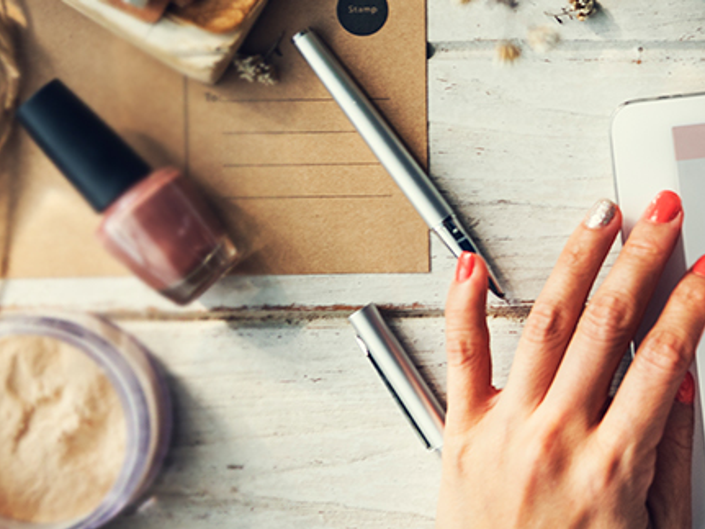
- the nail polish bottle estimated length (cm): 8
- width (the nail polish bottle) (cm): 3
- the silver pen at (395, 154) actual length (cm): 11
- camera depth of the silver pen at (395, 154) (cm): 36
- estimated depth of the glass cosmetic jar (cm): 36
